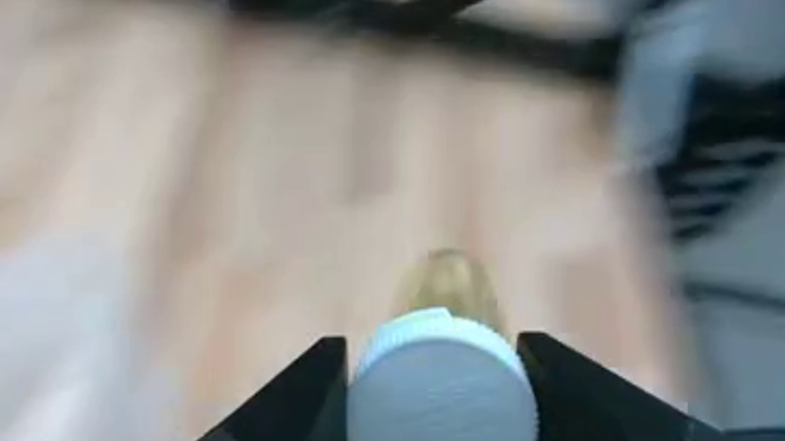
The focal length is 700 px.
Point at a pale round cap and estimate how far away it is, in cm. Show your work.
Location: (442, 403)
Opposite edges: (349, 409), (535, 409)
Apparent size = 535 − 349 = 186 px
Actual size ≈ 2.3 cm
Distance from the camera = focal length × actual size ÷ apparent size = 700 × 2.3 ÷ 186 = 8.7 cm
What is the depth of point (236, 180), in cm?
52.8
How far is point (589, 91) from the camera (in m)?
0.70
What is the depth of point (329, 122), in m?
0.59
